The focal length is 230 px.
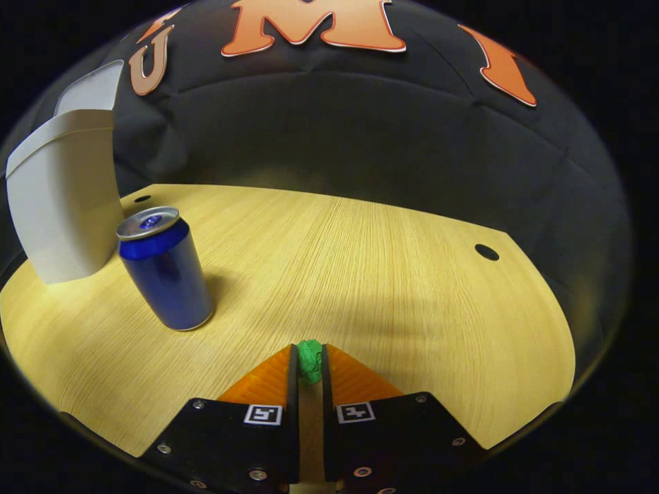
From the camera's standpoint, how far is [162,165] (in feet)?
1.430

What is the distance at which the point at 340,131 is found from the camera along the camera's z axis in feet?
1.104

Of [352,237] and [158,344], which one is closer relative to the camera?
[158,344]

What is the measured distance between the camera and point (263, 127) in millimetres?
349

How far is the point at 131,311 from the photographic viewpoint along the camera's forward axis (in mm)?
135

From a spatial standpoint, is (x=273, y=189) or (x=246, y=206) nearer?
(x=246, y=206)

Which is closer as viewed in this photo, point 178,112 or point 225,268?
point 225,268

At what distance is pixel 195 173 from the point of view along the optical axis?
456 mm

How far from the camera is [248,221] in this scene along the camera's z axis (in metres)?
0.309

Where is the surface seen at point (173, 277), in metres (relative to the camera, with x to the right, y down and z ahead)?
(-0.096, 0.021, 0.109)

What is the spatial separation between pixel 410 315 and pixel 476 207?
0.344 metres

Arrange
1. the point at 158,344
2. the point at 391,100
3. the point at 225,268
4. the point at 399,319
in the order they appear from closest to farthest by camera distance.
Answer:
the point at 158,344 → the point at 399,319 → the point at 225,268 → the point at 391,100

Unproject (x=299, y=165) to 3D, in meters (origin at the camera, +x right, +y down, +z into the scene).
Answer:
(-0.054, -0.184, 0.403)

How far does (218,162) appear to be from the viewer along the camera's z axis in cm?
42.4

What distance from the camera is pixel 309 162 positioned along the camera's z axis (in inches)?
15.58

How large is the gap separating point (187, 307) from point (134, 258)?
5.8 cm

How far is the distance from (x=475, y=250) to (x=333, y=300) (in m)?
0.267

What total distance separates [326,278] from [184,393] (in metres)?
0.172

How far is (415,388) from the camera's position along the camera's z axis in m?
0.116

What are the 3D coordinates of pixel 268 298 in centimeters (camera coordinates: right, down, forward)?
(-5.3, 5.2, 18.3)

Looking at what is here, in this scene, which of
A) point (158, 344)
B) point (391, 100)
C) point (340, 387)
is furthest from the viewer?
point (391, 100)

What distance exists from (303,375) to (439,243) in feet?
0.924

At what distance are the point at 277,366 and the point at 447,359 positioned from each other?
5.30 inches
